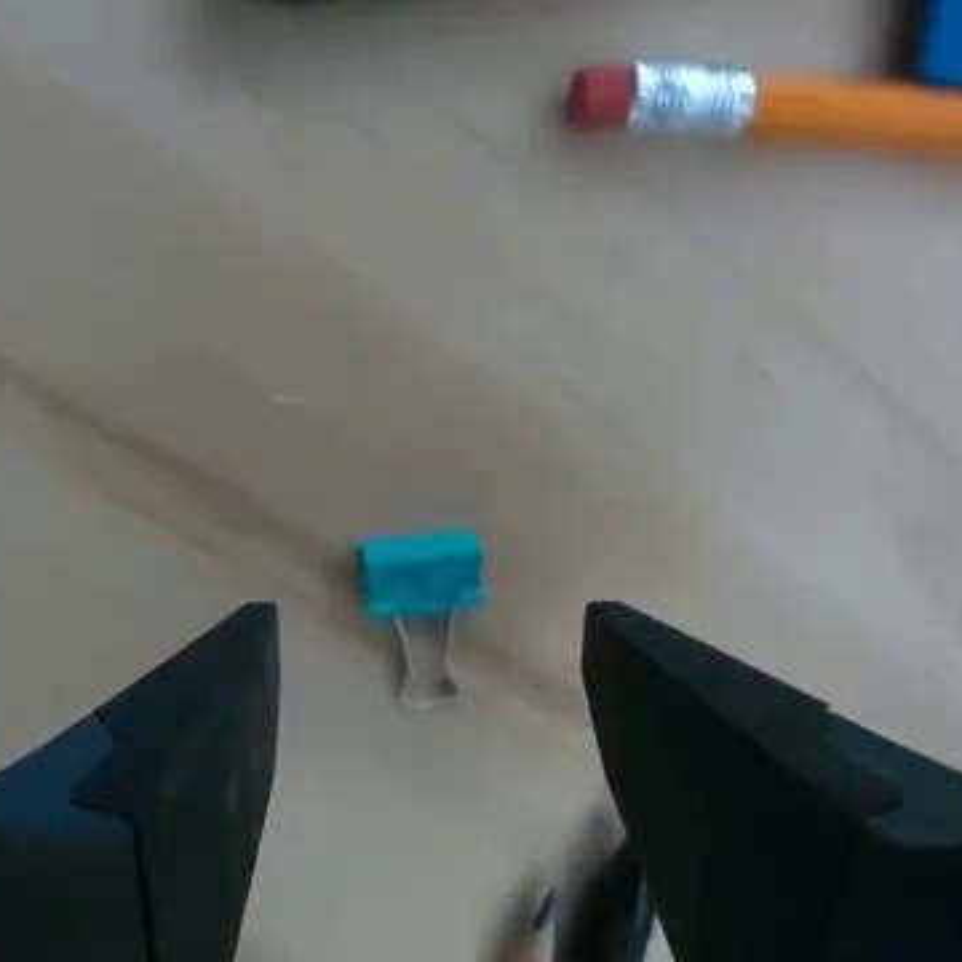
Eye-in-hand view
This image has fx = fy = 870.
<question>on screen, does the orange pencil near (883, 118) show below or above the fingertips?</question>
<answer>above</answer>
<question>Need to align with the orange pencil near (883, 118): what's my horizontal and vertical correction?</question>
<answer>right 2.1 inches, up 2.4 inches</answer>
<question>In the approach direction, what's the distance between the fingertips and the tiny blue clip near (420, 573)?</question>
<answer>approximately 0.4 inches</answer>
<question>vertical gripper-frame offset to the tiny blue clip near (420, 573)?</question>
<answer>up 0.2 inches</answer>
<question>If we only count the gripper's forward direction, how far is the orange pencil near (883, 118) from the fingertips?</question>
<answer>approximately 0.7 inches</answer>
